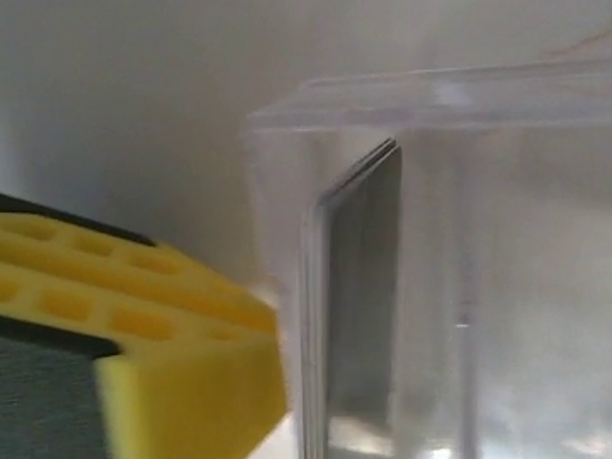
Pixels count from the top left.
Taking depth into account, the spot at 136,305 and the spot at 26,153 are 9.2 centimeters apart.
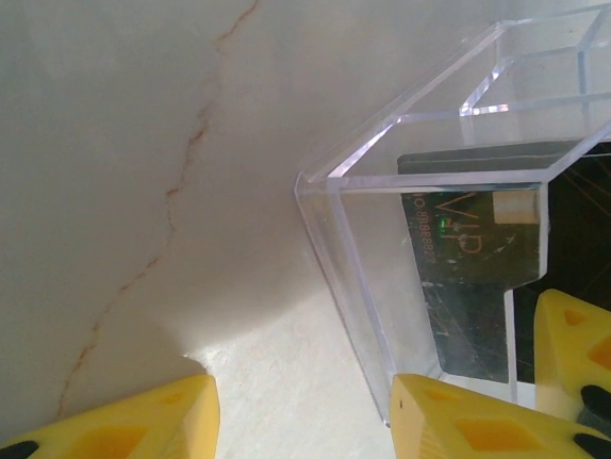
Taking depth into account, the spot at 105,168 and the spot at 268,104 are 3.4 centimeters apart.
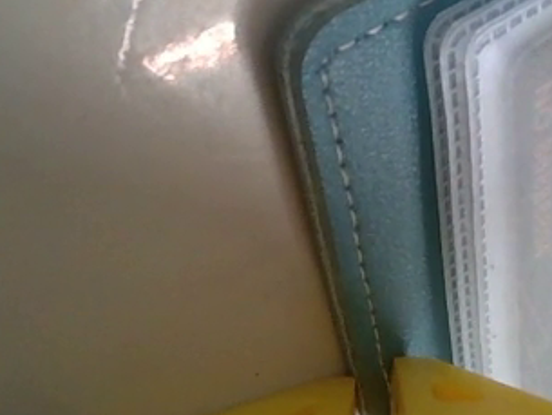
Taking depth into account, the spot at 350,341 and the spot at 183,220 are 3.2 centimeters apart.
